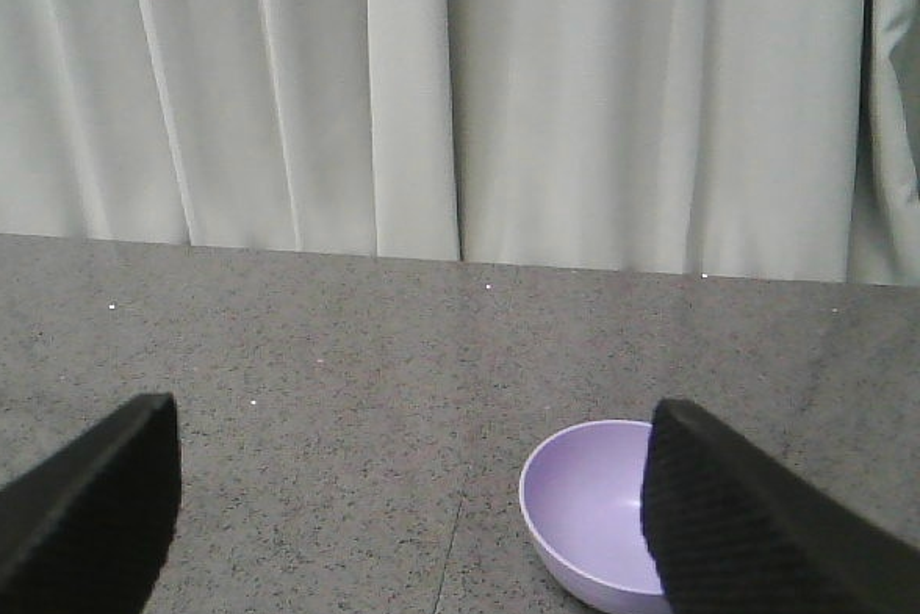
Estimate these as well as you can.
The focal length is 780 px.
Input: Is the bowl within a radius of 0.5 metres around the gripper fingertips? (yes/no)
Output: yes
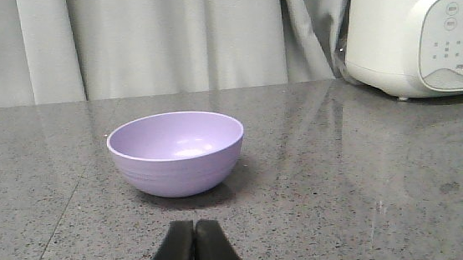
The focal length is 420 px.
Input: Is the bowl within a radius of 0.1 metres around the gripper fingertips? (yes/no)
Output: no
